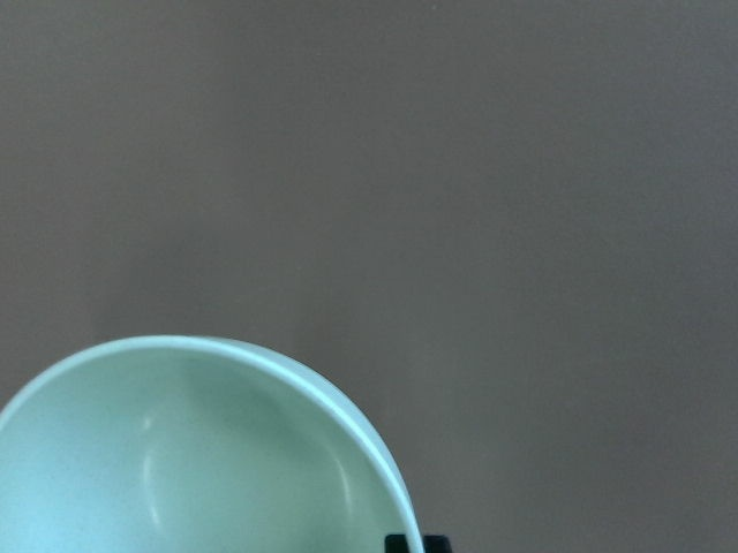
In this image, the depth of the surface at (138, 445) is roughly 18.1 centimetres.
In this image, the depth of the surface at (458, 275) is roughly 19.6 centimetres.
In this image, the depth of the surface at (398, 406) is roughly 20.8 centimetres.
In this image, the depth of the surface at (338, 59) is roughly 20.4 centimetres.
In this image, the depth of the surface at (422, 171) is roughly 19.7 centimetres.
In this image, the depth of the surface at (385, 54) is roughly 19.8 centimetres.
